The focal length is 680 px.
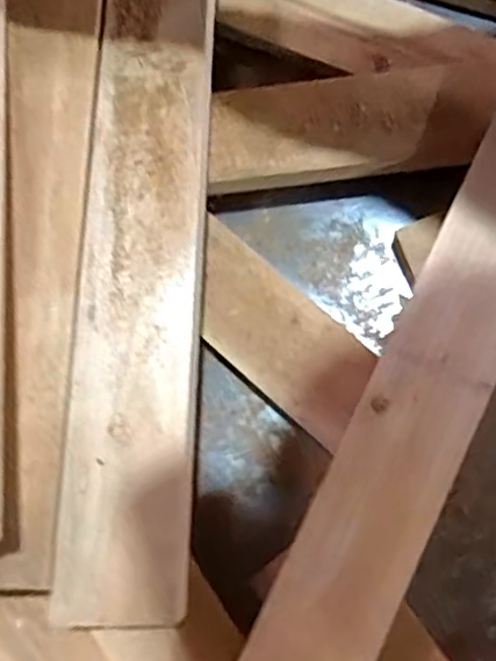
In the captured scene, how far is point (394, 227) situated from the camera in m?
0.418

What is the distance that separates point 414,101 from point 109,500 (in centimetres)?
27.9

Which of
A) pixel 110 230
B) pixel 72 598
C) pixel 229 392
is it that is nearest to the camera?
pixel 72 598

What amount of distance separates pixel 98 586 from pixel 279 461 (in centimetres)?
11.7

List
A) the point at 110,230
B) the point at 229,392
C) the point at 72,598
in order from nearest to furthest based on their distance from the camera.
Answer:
the point at 72,598
the point at 110,230
the point at 229,392

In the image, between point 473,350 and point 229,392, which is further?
point 229,392

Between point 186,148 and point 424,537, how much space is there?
23.8 centimetres

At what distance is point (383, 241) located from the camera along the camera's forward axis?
1.372ft

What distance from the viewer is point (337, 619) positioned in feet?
1.125

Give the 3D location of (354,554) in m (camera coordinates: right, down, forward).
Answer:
(0.054, 0.111, 0.346)

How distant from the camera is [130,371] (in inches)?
13.86

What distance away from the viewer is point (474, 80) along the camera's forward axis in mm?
393

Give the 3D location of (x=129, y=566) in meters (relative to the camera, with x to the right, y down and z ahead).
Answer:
(-0.053, 0.107, 0.332)

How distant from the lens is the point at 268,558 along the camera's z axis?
1.264 feet

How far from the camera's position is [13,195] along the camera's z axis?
0.376m

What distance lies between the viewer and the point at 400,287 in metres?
0.414

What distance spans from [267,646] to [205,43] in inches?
12.71

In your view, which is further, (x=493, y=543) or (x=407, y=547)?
(x=493, y=543)

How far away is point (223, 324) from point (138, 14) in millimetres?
185

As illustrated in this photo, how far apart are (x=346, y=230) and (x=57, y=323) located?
0.181m

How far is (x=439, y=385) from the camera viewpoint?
345mm

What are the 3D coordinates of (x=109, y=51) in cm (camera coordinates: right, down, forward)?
(-7.9, -16.0, 39.1)
